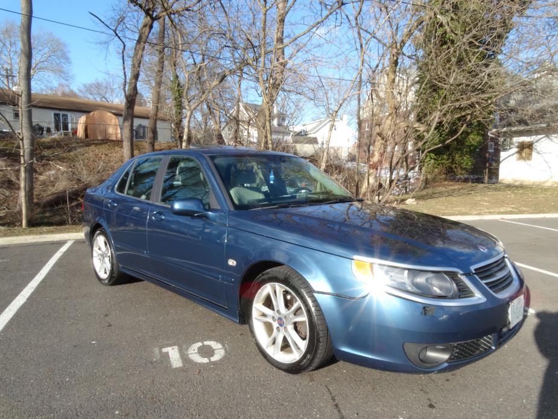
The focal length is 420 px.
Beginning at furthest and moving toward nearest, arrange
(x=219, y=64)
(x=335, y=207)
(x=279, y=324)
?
(x=219, y=64) > (x=335, y=207) > (x=279, y=324)

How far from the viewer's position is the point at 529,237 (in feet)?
27.5

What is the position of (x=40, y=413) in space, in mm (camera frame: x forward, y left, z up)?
(2578, 1454, -1243)

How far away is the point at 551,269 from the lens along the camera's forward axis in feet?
19.5

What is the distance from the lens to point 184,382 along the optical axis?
2.94m

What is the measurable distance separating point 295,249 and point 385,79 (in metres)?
9.54

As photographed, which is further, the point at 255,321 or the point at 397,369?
the point at 255,321

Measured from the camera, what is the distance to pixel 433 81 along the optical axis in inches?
450

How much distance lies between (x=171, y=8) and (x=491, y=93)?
1045cm

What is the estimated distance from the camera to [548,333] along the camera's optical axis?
3.77m

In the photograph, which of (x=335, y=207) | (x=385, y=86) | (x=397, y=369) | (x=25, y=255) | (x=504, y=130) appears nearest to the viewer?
(x=397, y=369)

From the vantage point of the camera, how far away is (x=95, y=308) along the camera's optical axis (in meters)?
4.34

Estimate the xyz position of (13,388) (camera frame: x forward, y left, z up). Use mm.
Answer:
(2850, 1786, -1204)

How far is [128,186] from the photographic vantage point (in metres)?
4.78

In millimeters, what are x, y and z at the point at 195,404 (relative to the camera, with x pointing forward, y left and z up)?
(2670, 525, -1230)

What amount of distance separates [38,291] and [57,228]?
16.0ft

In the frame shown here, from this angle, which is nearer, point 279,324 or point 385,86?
point 279,324

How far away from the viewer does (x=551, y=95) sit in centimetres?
1462

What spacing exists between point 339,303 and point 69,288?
3.77m

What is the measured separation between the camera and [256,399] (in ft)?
8.93

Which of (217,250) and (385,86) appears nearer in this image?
(217,250)

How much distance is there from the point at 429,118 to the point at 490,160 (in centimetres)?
1641

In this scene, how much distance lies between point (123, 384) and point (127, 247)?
185cm
